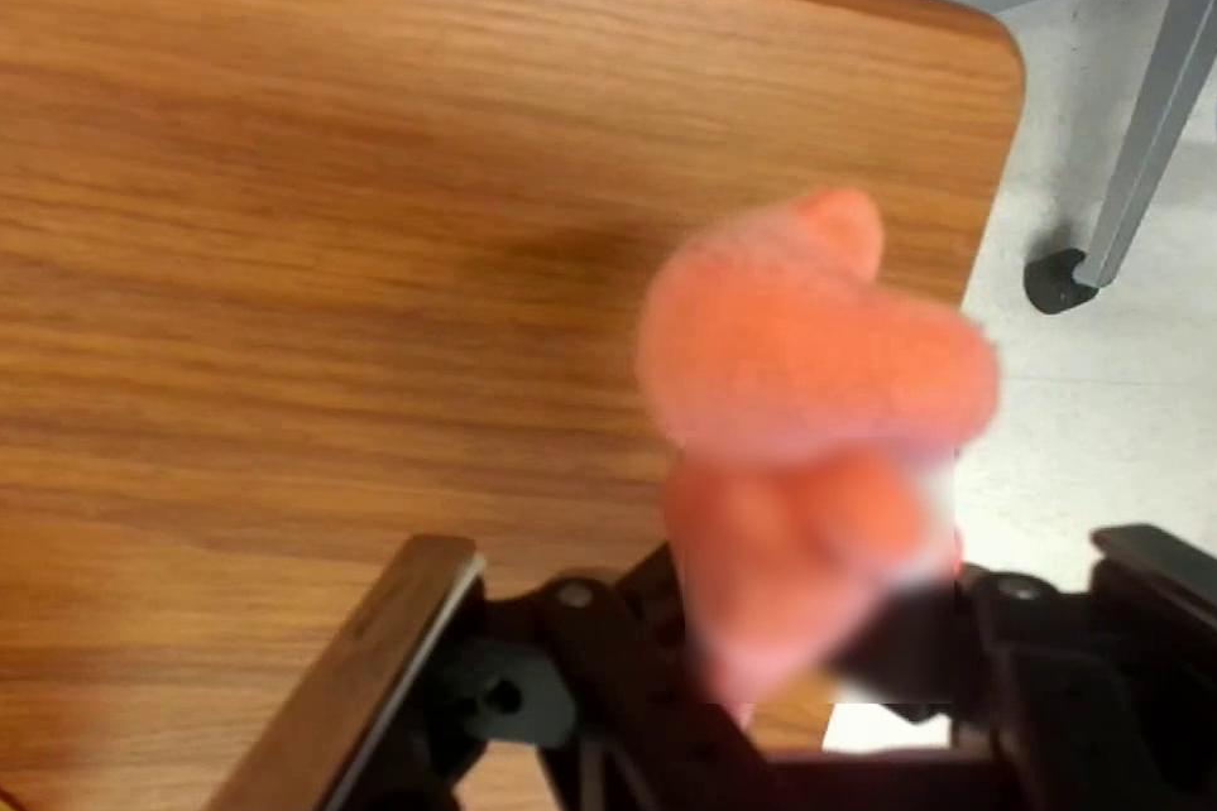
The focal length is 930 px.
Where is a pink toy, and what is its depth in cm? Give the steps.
Pixel: (818, 377)
Edges: (777, 206), (870, 616)
Size in pixels = sqrt((870 - 777)**2 + (616 - 206)**2) = 420 px
Actual size ~ 6.1 cm
Depth = focal length * actual size / size in pixels = 930 * 6.1 / 420 = 13.5 cm
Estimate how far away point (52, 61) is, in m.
0.143
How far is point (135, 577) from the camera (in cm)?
17.7
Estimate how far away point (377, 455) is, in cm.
17.9
